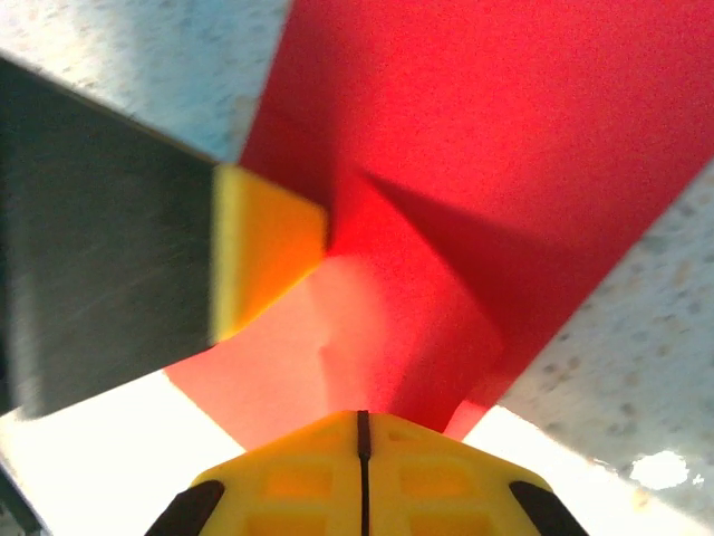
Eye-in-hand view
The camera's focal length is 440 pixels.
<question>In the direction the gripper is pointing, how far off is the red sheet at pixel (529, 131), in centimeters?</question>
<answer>1.9</answer>
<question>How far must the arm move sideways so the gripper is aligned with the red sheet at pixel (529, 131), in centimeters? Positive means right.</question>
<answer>+3.1</answer>
